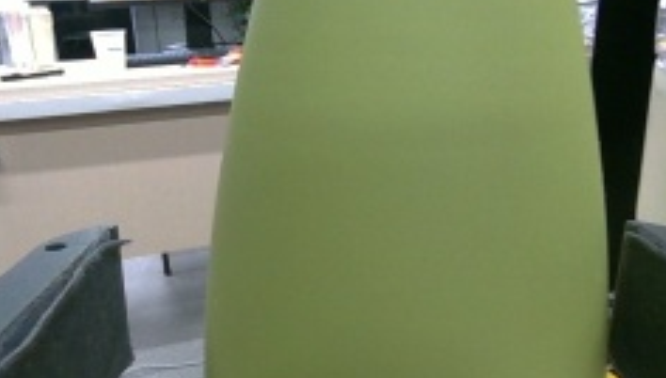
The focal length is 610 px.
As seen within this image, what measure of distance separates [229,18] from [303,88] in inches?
71.78

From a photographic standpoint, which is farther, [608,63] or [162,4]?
[162,4]

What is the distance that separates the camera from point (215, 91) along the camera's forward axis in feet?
4.364

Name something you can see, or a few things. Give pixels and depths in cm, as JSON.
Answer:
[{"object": "green bottle", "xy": [407, 210], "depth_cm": 7.5}]

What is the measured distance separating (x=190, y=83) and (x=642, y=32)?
97.4 centimetres

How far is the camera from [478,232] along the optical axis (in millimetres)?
77

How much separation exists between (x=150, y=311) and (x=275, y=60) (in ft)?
6.266

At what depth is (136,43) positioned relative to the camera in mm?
1743

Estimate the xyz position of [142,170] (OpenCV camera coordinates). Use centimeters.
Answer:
(-42.5, -4.0, 135.7)

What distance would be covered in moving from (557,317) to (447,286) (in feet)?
0.059

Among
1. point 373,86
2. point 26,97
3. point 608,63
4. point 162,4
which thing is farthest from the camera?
point 162,4

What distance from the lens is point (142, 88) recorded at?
129.8 cm

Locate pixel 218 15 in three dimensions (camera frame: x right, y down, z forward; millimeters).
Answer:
(-335, -505, 1798)

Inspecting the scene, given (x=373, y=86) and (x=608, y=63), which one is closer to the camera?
(x=373, y=86)

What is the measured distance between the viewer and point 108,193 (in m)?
1.350

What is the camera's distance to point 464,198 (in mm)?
76

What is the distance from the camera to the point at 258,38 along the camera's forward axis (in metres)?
0.086

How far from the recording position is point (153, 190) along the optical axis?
138.1 cm
